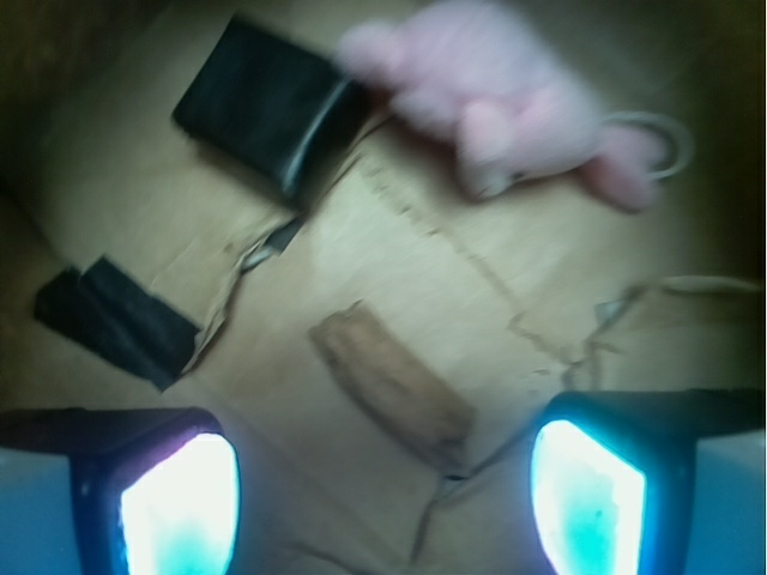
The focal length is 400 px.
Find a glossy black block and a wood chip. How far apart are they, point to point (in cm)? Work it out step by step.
Glossy black block: pixel (265, 103), depth ≈ 11.1 cm
Wood chip: pixel (388, 386), depth ≈ 11.8 cm
Difference across the image ≈ 8.9 cm
Depth difference = 11.8 - 11.1 = 0.7 cm
Straight-line distance = √(difference across the image² + depth difference²) = √(8.9² + 0.7²) = 8.9 cm
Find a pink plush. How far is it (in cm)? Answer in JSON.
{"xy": [503, 103], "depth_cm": 9.7}
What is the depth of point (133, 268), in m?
0.131
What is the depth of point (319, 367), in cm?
13.1
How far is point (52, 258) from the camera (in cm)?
13.2
